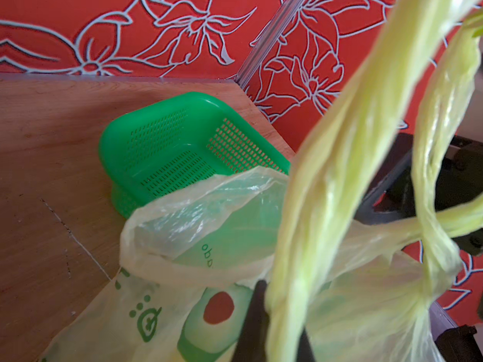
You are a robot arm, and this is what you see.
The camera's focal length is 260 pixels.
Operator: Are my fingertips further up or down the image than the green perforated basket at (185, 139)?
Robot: down
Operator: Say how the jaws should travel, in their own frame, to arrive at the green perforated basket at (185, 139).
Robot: 6.6 inches to the left, 4.6 inches down and 14.5 inches forward
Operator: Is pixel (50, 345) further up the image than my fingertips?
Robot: no
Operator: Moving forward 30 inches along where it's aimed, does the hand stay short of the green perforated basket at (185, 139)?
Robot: no
